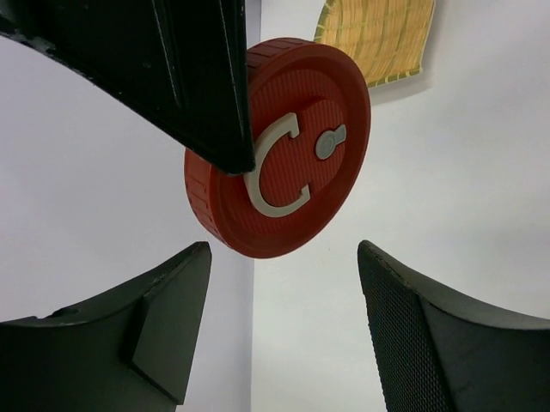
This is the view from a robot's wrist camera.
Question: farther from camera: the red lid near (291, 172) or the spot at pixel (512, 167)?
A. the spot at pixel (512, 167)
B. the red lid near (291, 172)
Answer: A.

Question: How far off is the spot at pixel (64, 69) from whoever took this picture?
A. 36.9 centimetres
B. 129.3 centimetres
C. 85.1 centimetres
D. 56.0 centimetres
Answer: D.

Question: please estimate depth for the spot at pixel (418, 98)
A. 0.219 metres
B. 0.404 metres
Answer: B.

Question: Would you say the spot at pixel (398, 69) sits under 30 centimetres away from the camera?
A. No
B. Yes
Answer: A.

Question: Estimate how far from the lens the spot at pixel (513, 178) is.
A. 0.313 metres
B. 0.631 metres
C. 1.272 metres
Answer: A.

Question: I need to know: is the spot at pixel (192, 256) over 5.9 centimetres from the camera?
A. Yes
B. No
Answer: A.

